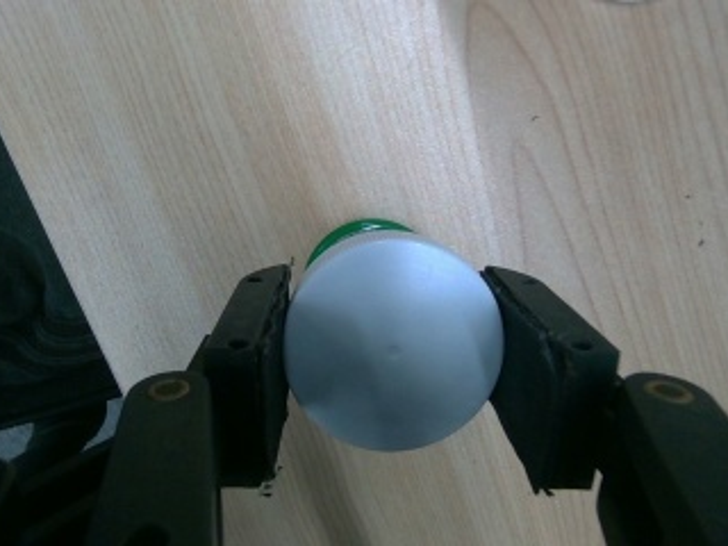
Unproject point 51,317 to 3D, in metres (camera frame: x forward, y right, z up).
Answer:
(0.249, -0.163, -0.023)

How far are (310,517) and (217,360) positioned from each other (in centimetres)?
10.6

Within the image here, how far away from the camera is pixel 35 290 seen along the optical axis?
0.781 ft

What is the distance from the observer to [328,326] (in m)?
0.08

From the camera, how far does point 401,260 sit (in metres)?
0.08

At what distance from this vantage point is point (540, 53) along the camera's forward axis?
0.13 m

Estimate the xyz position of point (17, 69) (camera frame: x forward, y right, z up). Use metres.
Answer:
(0.128, -0.093, 0.055)

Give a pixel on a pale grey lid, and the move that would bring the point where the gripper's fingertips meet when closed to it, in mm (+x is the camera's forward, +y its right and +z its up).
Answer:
(392,358), offset (-32, 1, -7)

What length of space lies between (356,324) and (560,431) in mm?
34

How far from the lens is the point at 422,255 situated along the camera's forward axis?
81mm

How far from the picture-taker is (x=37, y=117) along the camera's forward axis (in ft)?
0.43

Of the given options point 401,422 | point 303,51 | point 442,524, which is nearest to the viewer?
point 401,422

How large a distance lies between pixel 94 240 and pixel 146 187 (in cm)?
2.2

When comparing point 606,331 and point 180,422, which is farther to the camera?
point 606,331

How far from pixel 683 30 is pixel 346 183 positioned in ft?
0.32

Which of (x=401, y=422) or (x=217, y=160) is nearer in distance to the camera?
(x=401, y=422)

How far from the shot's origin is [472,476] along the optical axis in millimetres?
155

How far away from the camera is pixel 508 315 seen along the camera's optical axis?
0.09 m
